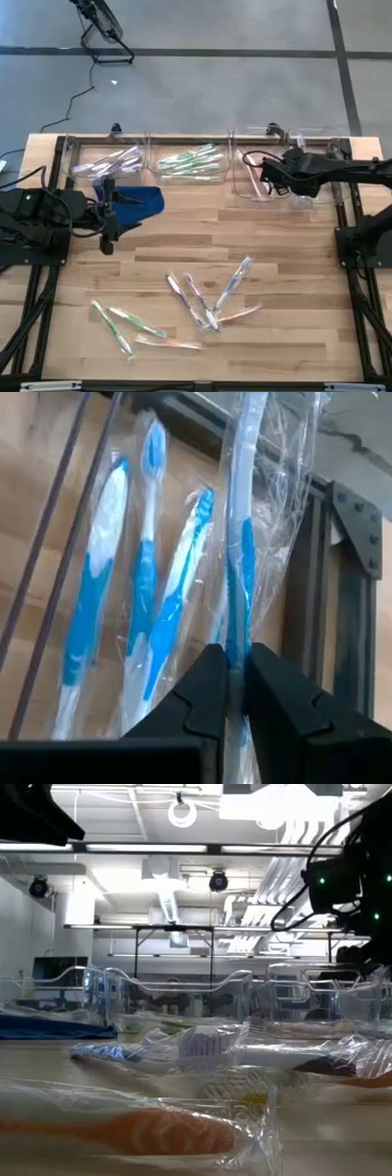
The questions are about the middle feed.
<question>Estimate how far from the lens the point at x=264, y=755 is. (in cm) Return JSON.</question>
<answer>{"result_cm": 8}</answer>
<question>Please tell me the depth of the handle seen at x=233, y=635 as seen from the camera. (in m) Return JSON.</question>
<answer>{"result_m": 0.09}</answer>
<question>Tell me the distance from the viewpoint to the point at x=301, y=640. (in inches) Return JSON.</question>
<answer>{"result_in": 9}</answer>
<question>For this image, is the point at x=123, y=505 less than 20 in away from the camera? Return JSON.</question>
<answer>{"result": true}</answer>
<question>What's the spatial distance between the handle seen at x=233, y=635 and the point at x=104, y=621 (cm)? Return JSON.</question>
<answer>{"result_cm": 11}</answer>
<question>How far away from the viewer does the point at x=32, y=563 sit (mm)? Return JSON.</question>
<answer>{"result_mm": 175}</answer>
